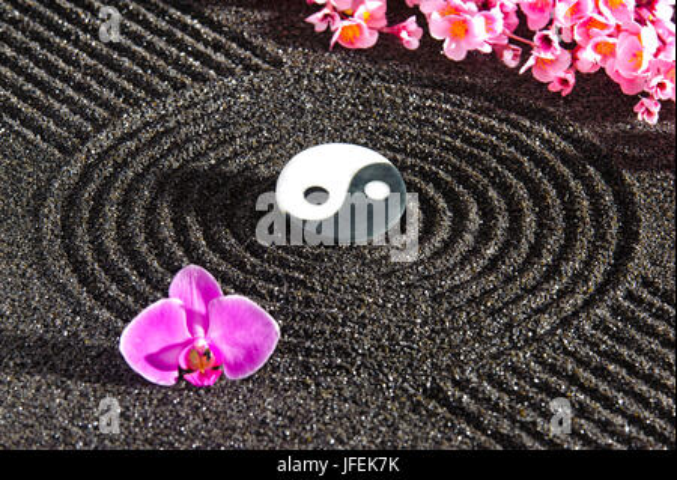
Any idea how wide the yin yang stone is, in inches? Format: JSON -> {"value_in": 2.3}
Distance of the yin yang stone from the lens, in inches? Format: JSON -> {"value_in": 27.1}
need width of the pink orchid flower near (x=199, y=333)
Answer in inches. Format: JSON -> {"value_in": 2.7}
